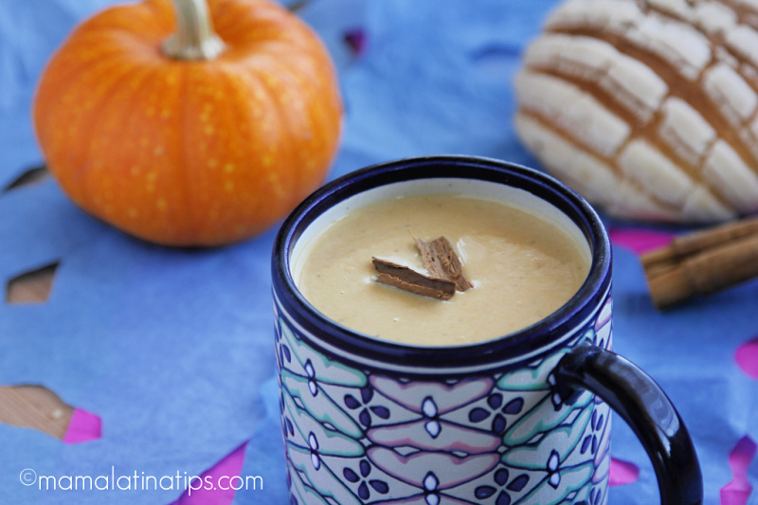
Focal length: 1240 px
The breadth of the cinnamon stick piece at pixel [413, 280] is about 0.5 centimetres.
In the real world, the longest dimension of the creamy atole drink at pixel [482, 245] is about 7.7 centimetres.
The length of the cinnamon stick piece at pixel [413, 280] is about 2.2 centimetres.
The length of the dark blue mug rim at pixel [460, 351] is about 8.3 centimetres.
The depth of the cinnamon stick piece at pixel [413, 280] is 32.0 centimetres.
